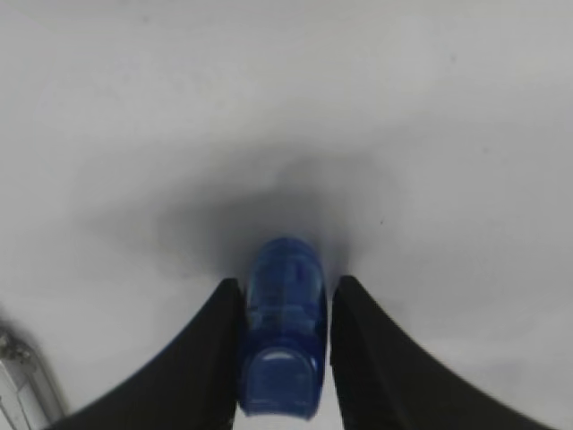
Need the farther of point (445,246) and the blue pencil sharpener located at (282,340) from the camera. point (445,246)
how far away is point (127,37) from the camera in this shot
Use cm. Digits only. 10.1
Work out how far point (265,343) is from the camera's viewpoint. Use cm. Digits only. 9.2
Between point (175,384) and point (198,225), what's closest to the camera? point (175,384)
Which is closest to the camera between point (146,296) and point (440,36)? point (440,36)
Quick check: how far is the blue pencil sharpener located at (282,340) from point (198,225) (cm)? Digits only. 4.2
